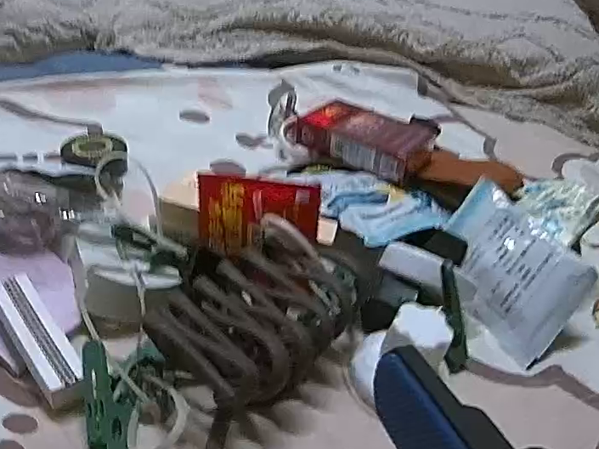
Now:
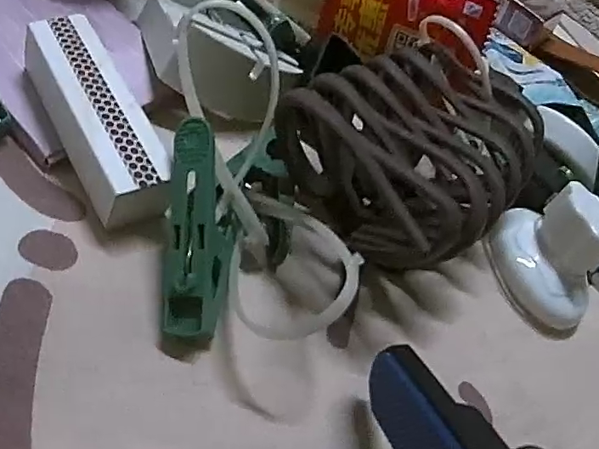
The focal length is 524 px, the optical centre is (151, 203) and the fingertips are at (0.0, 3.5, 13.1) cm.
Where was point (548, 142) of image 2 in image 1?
[392, 272]
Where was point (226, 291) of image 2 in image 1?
[128, 437]
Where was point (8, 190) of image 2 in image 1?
out of view
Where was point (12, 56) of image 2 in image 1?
out of view
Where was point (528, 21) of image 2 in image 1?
[394, 161]
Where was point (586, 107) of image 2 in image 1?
[441, 220]
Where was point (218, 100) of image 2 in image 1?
[123, 313]
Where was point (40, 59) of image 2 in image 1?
[0, 310]
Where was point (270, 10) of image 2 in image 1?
[155, 239]
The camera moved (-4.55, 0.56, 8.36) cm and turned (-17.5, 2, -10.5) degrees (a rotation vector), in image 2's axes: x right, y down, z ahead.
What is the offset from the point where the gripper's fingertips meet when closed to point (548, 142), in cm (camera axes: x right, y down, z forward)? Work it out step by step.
Same point in image 1: (392, 272)
Lens distortion: too large to triangulate
Depth ≈ 16.4 cm
Right of the camera ≈ 15.9 cm
Down from the camera ≈ -2.5 cm
From the fingertips = (right, down, depth) − fingertips = (15.9, -2.5, 16.4) − (0.0, 3.5, 13.1) = (15.9, -6.0, 3.3) cm
Is that point where the fingertips would close? no
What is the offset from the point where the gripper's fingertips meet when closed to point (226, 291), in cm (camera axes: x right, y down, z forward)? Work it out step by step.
Same point in image 1: (128, 437)
Lens distortion: large, but it mostly cancels out here
Corrected for the turn = (128, 437) rotated by (17.5, -2, 10.5) degrees = (87, 256)
Parallax in x = 87 − 226 = -139 px
Pixels from centre = 87 − 151 = -64 px
Depth = (focal length × move right − pixels from centre × move ahead) / parallax = (524 × (-4.55) − (-64) × 8.36) / (-139) = (-2384.2 − (-535.04)) / (-139) = -1849.16 / (-139) = 13.3 cm
Right of the camera = (x − centre x) × depth / focal length = (226 − 151) × 13.3 / 524 = 1.9 cm
Down from the camera = (y − centre y) × depth / focal length = (291 − 203) × 13.3 / 524 = 2.2 cm
From the fingertips = (right, down, depth) − fingertips = (1.9, 2.2, 13.3) − (0.0, 3.5, 13.1) = (1.9, -1.3, 0.2) cm
Is that point where the fingertips would close? maybe
